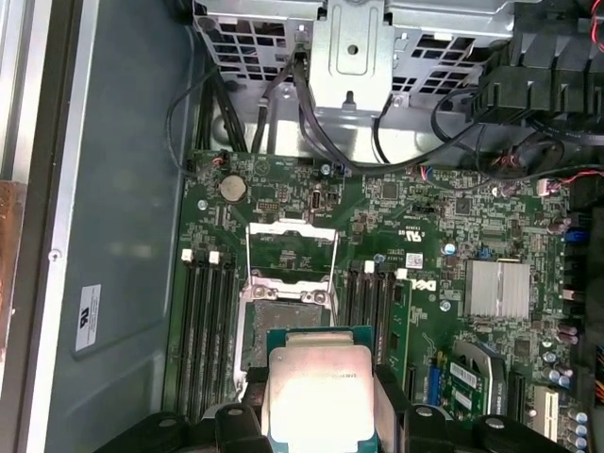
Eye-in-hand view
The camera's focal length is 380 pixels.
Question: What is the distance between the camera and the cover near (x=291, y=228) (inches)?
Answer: The range from the camera to the cover near (x=291, y=228) is 9.7 in.

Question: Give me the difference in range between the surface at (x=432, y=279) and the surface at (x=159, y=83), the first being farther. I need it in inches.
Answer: The extra depth of the surface at (x=432, y=279) over the surface at (x=159, y=83) is 2.0 in.

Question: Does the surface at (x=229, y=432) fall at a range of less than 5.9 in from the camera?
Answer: yes

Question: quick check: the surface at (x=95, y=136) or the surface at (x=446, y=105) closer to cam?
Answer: Of the surface at (x=95, y=136) and the surface at (x=446, y=105), the one in front from the camera's view is the surface at (x=95, y=136).

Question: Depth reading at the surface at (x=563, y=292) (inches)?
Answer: Seen from the camera, the surface at (x=563, y=292) lies at a depth of 11.2 in.

